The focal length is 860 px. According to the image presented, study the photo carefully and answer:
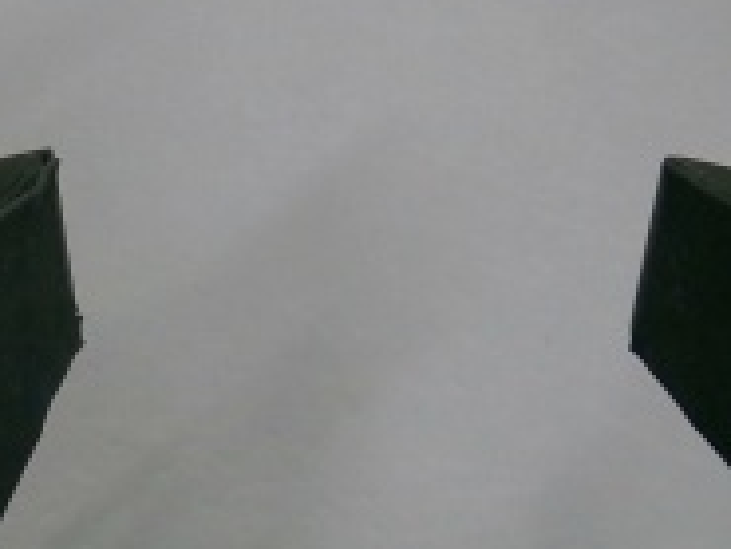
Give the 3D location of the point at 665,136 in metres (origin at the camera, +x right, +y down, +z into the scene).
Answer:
(0.072, -0.033, 0.211)

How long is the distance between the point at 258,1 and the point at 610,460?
0.129 metres

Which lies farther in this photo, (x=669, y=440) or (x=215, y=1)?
(x=215, y=1)

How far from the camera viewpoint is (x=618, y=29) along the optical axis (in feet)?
0.729

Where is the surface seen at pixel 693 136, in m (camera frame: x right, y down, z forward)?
(0.079, -0.033, 0.213)

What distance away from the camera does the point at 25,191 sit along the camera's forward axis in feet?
0.313

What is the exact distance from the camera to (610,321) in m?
0.187

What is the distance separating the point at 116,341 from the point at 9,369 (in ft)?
0.238

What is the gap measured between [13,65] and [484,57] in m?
0.108

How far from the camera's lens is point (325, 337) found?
171 mm

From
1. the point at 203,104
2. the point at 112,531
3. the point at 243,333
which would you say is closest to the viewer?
the point at 112,531

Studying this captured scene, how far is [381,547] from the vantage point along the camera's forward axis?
0.512ft

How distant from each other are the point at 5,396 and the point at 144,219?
0.088 metres

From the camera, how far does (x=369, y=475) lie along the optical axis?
16.1 centimetres

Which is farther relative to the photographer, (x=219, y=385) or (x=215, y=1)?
(x=215, y=1)

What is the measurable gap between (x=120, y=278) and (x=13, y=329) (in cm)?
7.7

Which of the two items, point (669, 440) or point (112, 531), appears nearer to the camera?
point (112, 531)

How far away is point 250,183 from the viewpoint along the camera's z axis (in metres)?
0.182

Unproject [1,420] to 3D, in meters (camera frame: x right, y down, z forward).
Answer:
(-0.038, 0.015, 0.087)

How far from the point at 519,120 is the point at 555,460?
0.080 m

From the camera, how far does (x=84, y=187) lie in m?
0.173

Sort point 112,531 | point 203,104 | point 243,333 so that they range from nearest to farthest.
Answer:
1. point 112,531
2. point 243,333
3. point 203,104

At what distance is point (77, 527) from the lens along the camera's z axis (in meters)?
0.146
